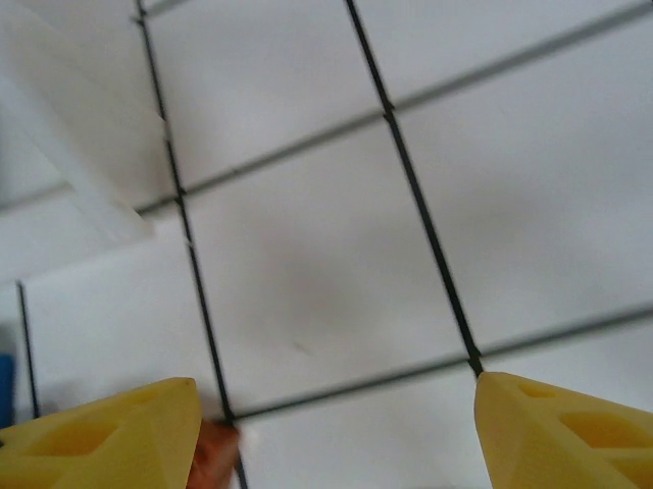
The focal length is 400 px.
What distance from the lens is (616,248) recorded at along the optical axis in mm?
134

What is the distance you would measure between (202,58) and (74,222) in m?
0.10

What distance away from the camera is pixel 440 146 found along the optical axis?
0.15 m

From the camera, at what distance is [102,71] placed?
202 millimetres

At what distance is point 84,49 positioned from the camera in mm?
207

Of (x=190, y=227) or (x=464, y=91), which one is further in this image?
(x=190, y=227)

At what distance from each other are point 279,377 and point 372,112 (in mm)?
113

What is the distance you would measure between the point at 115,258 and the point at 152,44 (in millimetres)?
108

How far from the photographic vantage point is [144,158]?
7.45 inches

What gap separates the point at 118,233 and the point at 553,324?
16.1cm

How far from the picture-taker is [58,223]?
15.0cm

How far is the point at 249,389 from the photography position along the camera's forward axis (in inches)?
6.41

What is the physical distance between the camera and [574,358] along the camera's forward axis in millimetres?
133

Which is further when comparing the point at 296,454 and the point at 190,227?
the point at 190,227

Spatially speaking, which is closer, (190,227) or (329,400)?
(329,400)

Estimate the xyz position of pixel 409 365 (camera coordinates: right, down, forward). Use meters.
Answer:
(0.031, 0.043, 0.147)

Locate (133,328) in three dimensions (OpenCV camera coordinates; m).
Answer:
(-0.087, 0.036, 0.181)
